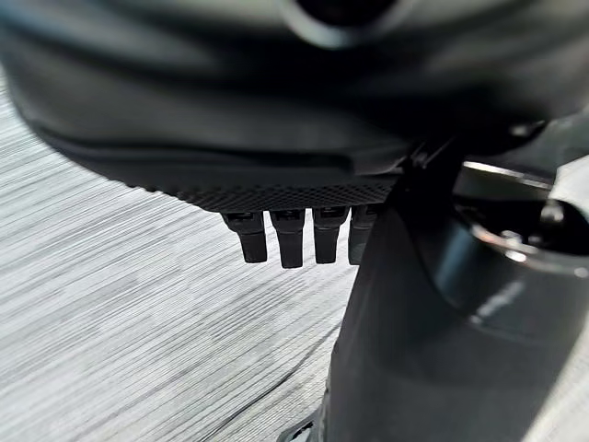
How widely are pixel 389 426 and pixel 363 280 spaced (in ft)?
0.154

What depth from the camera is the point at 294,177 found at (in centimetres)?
6.7

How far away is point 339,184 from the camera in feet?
0.221

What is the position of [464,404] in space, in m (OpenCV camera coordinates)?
(0.034, 0.038, 0.061)

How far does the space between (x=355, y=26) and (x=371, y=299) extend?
54 mm

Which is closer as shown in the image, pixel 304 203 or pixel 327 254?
pixel 304 203

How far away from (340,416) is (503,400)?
0.200 ft

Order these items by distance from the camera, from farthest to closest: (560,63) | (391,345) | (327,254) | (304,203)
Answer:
(327,254), (304,203), (391,345), (560,63)

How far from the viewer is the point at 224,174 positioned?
64 millimetres

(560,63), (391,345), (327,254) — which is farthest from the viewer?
(327,254)

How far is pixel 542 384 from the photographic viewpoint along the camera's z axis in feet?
0.187

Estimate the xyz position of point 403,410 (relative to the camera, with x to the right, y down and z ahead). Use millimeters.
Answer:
(25, 46, 72)

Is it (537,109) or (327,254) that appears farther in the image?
(327,254)

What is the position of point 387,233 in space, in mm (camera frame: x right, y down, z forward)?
(18, 0, 62)

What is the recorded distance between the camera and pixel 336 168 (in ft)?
0.203

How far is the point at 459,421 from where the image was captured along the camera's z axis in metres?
0.065

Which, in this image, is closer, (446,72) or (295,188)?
(446,72)

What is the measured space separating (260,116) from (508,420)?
3.39 inches

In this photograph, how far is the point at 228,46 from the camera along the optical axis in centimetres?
4.0

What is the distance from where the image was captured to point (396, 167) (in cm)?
6.1

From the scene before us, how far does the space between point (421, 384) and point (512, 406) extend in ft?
0.063

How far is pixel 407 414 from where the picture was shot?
0.072 m
